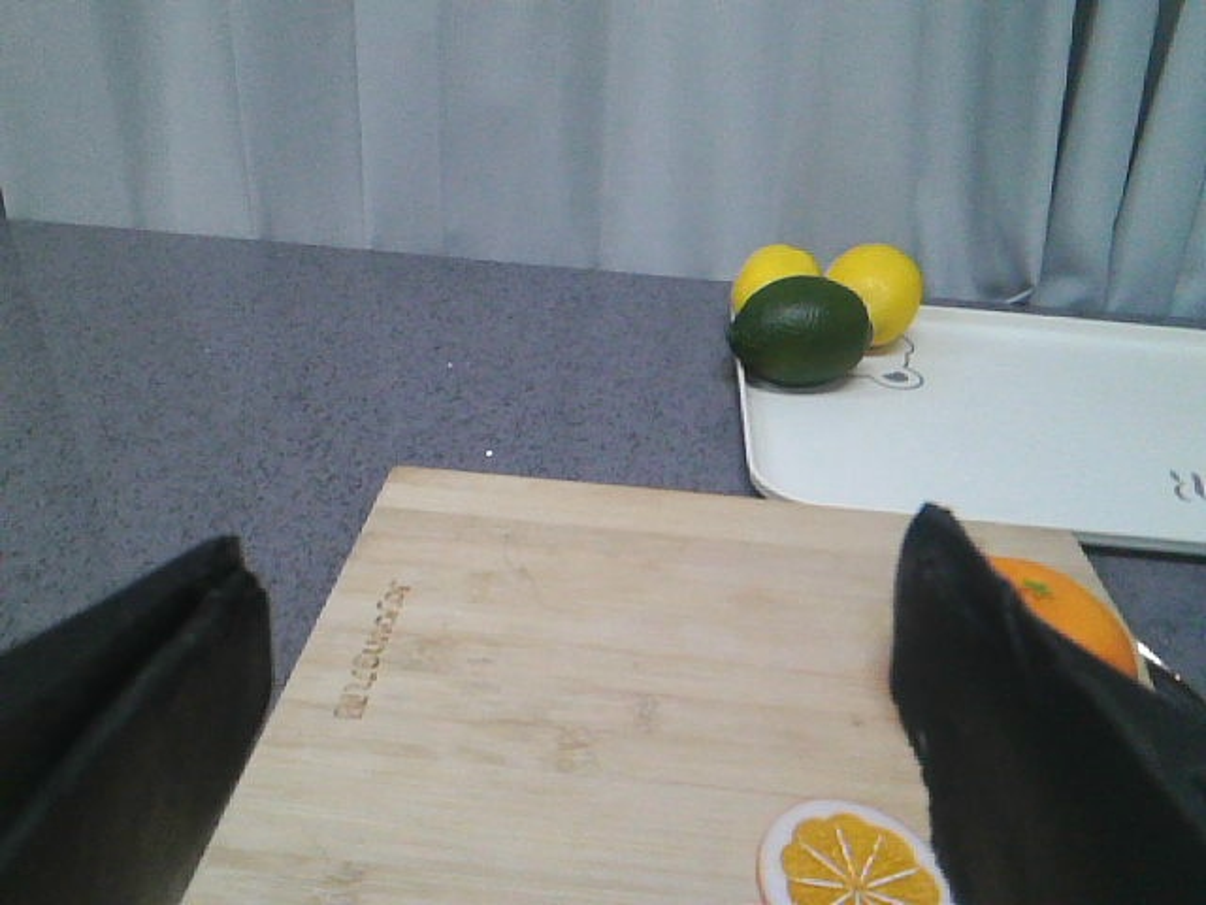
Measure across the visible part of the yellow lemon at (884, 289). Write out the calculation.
True size ≈ 6.2 cm
Edge pixels: (858, 248), (908, 325)
Size in pixels = √((908 - 858)² + (325 - 248)²) = 92 px
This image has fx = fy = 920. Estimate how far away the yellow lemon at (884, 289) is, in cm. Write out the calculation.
Distance from the camera = focal length · true size / size in pixels = 920 · 6.2 / 92 = 62.0 cm
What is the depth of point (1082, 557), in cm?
42.4
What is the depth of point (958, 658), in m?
0.091
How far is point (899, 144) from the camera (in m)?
0.677
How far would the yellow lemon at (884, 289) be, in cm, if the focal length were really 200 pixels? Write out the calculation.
Distance from the camera = focal length · true size / size in pixels = 200 · 6.2 / 92 = 13.5 cm
